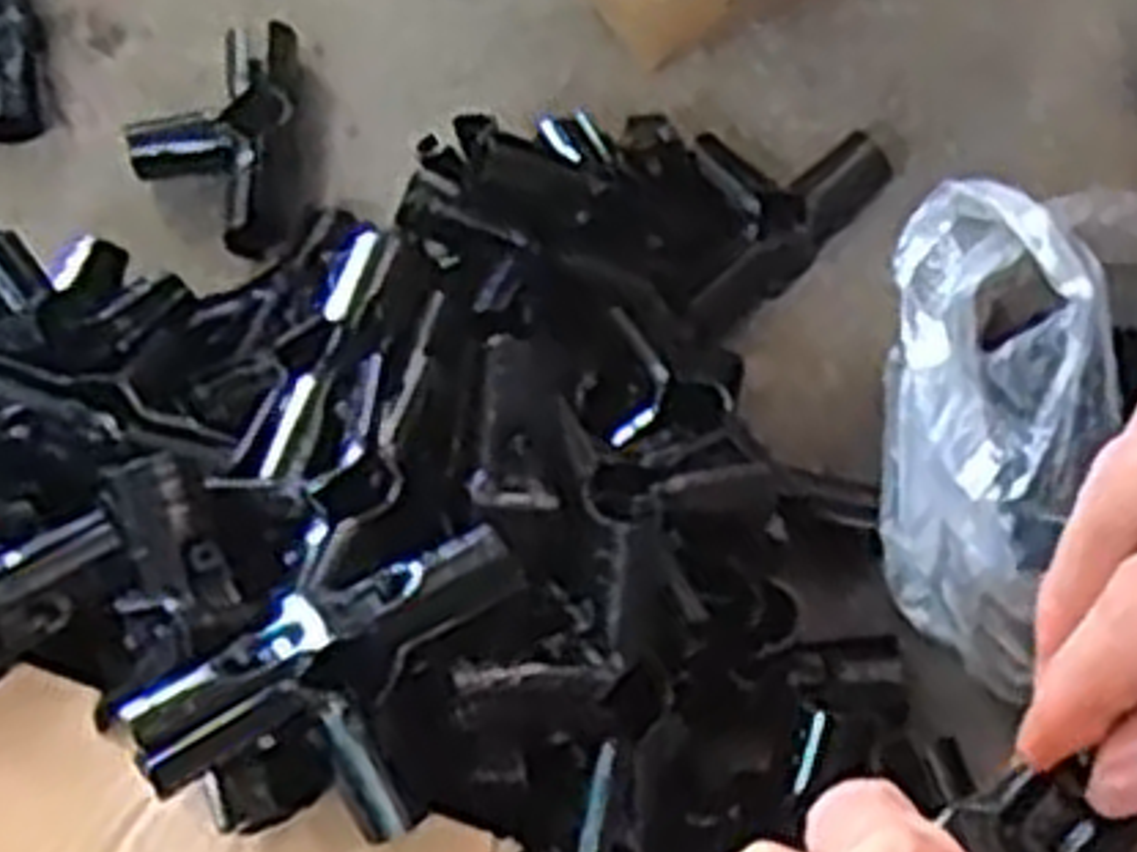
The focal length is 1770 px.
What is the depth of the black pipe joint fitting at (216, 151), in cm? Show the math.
Edge pixels: (241, 32), (241, 260)
Physical size ≈ 11.7 cm
Size in the image = 260 - 32 = 228 px
Depth = focal length · physical size / size in the image = 1770 · 11.7 / 228 = 90.8 cm
